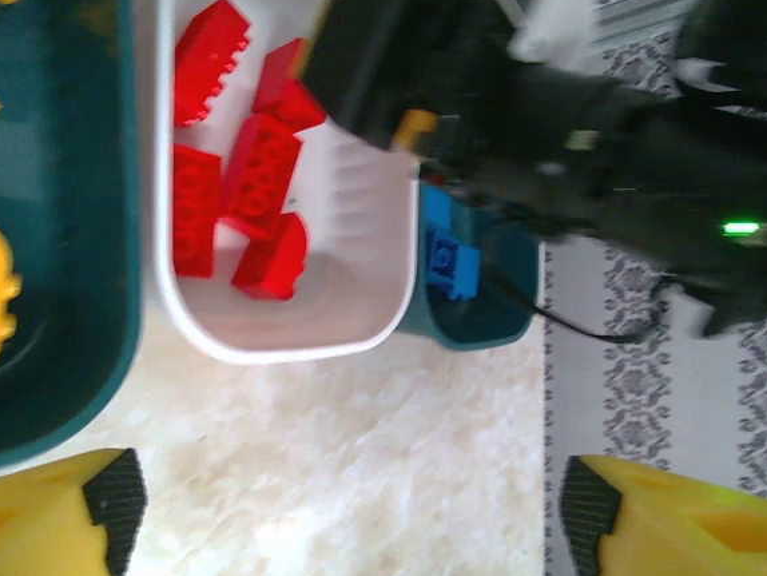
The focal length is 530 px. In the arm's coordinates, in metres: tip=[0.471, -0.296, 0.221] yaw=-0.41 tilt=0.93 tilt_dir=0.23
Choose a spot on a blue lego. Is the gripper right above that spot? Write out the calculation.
Blue lego: pixel (450, 258)
Spot straight below the gripper: (55, 387)
Offset right in the image ≈ 0.267 m
Offset up in the image ≈ 0.069 m
Image right, in the arm's axes = (cos(yaw), sin(yaw)) = (cos(-0.41), sin(-0.41)) = (0.917, -0.399)
Image up, in the arm's axes = (-sin(yaw), cos(yaw)) = (0.399, 0.917)
Move = offset right × image right + offset up × image up = 0.267 × (0.917, -0.399) + 0.069 × (0.399, 0.917) = (0.272, -0.043) m
New position = tip + move = (0.471, -0.296) + (0.272, -0.043) = (0.743, -0.339) m
Distance to move = √(0.272² + (-0.043)²) = 0.275 m
Lined up (within 0.02 m)? 0.275 ≥ 0.02, so no
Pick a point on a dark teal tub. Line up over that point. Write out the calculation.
Dark teal tub: pixel (130, 229)
Spot straight below the gripper: (55, 387)
Offset right in the image ≈ 0.016 m
Offset up in the image ≈ 0.060 m
Image right, in the arm's axes = (cos(yaw), sin(yaw)) = (cos(-0.41), sin(-0.41)) = (0.917, -0.399)
Image up, in the arm's axes = (-sin(yaw), cos(yaw)) = (0.399, 0.917)
Move = offset right × image right + offset up × image up = 0.016 × (0.917, -0.399) + 0.060 × (0.399, 0.917) = (0.039, 0.049) m
New position = tip + move = (0.471, -0.296) + (0.039, 0.049) = (0.510, -0.247) m
Distance to move = √(0.039² + 0.049²) = 0.063 m
Lined up to begin with (within 0.02 m)? 0.063 ≥ 0.02, so no
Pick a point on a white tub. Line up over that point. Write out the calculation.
White tub: pixel (277, 349)
Spot straight below the gripper: (55, 387)
Offset right in the image ≈ 0.093 m
Offset up in the image ≈ 0.011 m
Image right, in the arm's axes = (cos(yaw), sin(yaw)) = (cos(-0.41), sin(-0.41)) = (0.917, -0.399)
Image up, in the arm's axes = (-sin(yaw), cos(yaw)) = (0.399, 0.917)
Move = offset right × image right + offset up × image up = 0.093 × (0.917, -0.399) + 0.011 × (0.399, 0.917) = (0.090, -0.027) m
New position = tip + move = (0.471, -0.296) + (0.090, -0.027) = (0.561, -0.323) m
Distance to move = √(0.090² + (-0.027)²) = 0.094 m
Lined up to begin with (within 0.02 m)? 0.094 ≥ 0.02, so no
